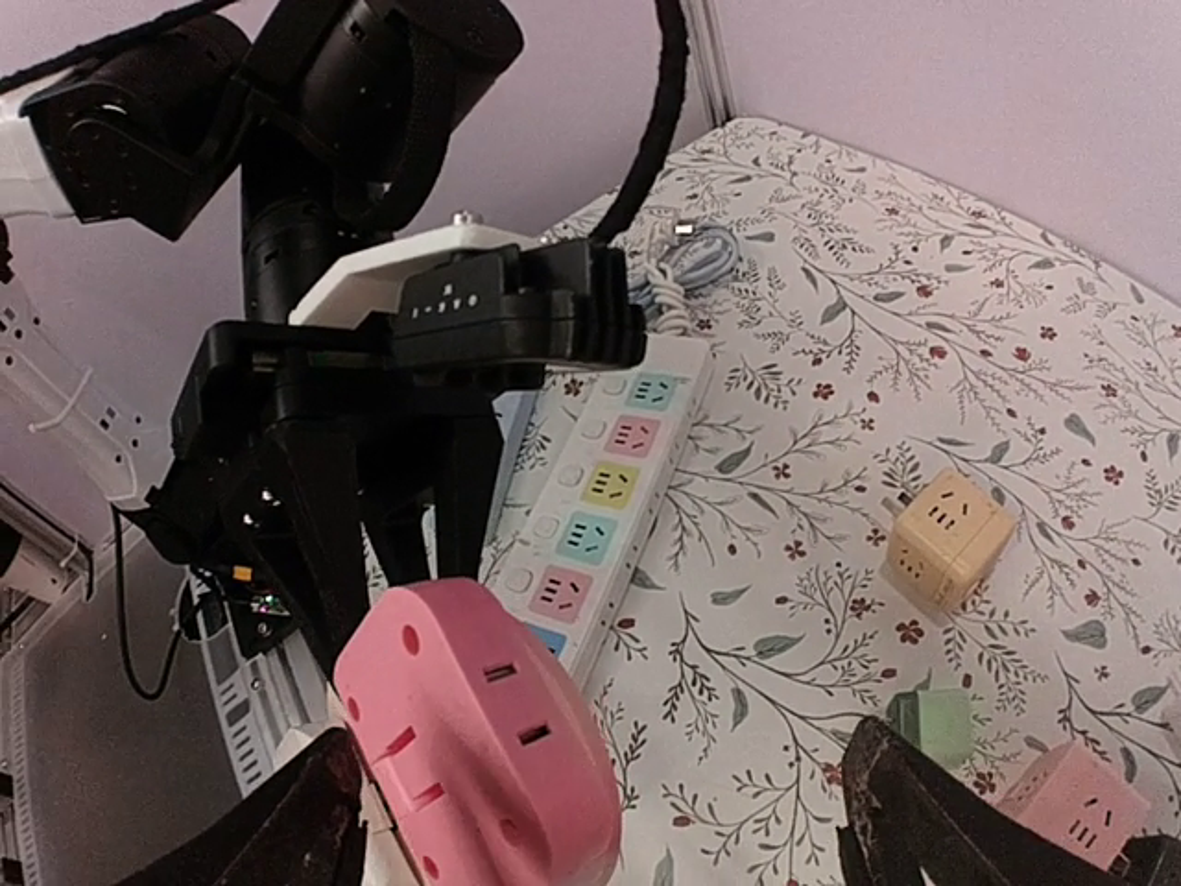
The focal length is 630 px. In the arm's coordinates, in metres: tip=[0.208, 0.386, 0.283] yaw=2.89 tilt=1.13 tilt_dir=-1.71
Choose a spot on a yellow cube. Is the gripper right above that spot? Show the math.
Yellow cube: at (951, 536)
Where the gripper would land: (610, 770)
Gap right in the image ≈ 0.151 m
Gap up in the image ≈ 0.133 m
Image right, in the arm's axes = (cos(yaw), sin(yaw)) = (cos(2.89), sin(2.89)) = (-0.969, 0.249)
Image up, in the arm's axes = (-sin(yaw), cos(yaw)) = (-0.249, -0.969)
Move = gap right × image right + gap up × image up = 0.151 × (-0.969, 0.249) + 0.133 × (-0.249, -0.969) = (-0.179, -0.091) m
Goal = tip + move = (0.208, 0.386) + (-0.179, -0.091) = (0.029, 0.295) m
Distance to move = √((-0.179)² + (-0.091)²) = 0.201 m
Lined up (within 0.02 m)? 0.201 ≥ 0.02, so no
